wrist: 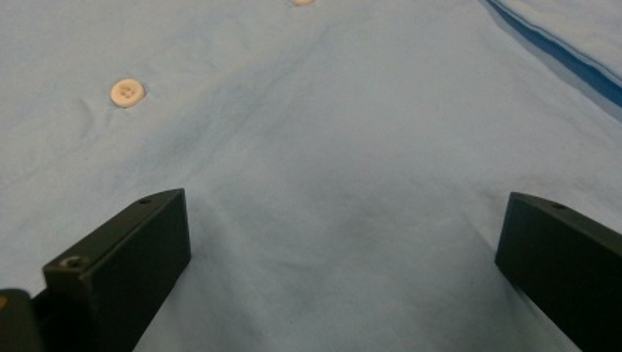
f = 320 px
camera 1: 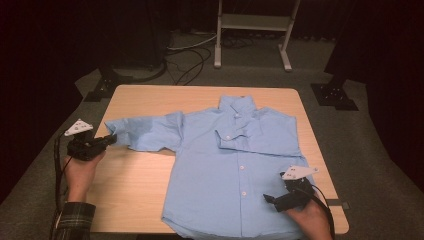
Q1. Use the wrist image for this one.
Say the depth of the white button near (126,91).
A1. I'd say 12.0 centimetres.

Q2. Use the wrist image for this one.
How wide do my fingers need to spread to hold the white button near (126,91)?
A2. Somewhere near 1.3 centimetres.

